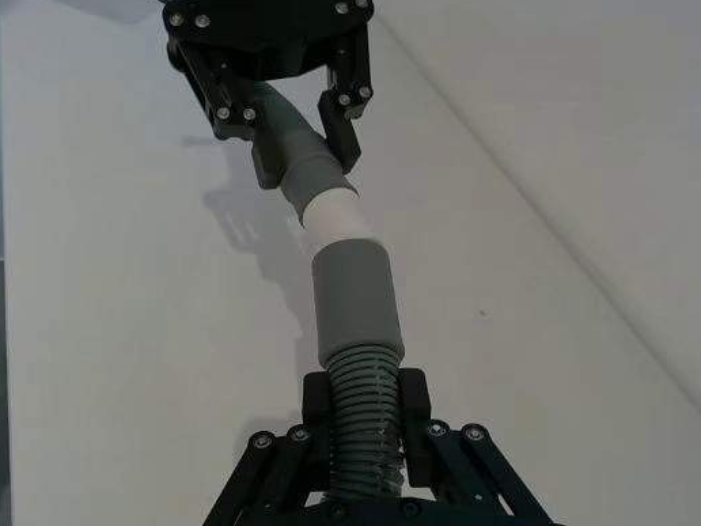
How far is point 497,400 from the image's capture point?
15.06 inches

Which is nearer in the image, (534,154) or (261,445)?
(261,445)

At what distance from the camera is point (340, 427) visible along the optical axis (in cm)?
15.9

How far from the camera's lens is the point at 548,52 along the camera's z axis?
1.911 ft

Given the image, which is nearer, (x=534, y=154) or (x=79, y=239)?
(x=79, y=239)

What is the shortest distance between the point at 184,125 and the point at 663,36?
422 millimetres

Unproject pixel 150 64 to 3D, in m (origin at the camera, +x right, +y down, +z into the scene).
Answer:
(-0.189, -0.187, 0.502)

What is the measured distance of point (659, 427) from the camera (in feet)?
1.341

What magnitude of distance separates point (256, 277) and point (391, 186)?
0.188 m

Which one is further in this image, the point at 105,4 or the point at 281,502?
the point at 105,4

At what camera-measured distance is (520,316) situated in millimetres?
440

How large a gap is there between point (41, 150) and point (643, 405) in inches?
20.05

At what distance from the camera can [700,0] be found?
1.448 ft

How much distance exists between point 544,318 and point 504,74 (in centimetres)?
33.2

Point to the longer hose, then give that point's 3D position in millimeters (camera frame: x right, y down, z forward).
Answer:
(362, 413), at (3, 45, 159)

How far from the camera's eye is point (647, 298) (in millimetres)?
516

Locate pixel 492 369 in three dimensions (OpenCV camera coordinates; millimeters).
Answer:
(105, 79, 399)

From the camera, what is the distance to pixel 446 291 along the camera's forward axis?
0.432 metres
